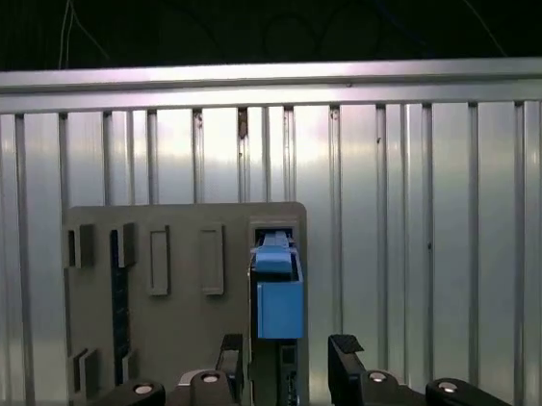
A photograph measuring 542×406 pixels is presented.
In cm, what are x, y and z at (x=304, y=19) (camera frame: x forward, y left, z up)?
(115.7, -10.2, 55.7)

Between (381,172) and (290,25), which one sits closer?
(381,172)

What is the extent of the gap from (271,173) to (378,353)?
185mm

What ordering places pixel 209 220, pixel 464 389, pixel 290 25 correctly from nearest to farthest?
1. pixel 464 389
2. pixel 209 220
3. pixel 290 25

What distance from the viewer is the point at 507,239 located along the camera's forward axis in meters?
0.337

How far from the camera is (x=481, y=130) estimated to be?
33.4cm

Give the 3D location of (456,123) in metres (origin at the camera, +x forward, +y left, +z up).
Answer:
(0.334, -0.162, 0.069)

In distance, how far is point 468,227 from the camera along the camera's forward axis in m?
0.337

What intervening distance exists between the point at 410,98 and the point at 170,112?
0.209 m

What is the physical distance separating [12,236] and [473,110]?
0.427 metres

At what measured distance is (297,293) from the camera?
176mm

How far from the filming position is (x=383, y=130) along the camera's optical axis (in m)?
0.339

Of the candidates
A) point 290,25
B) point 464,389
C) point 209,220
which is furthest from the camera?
point 290,25

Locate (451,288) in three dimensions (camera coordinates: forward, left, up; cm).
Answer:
(33.8, -16.0, -7.5)

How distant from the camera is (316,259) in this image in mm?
337

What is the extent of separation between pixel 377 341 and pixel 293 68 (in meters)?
0.251

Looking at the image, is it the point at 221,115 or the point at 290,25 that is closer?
the point at 221,115

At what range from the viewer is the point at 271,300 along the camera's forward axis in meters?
0.175

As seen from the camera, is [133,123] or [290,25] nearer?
[133,123]

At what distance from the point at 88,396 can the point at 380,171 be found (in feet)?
1.031

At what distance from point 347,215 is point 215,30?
3.314ft

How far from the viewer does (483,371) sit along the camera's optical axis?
339mm

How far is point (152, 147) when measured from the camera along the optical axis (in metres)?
0.338
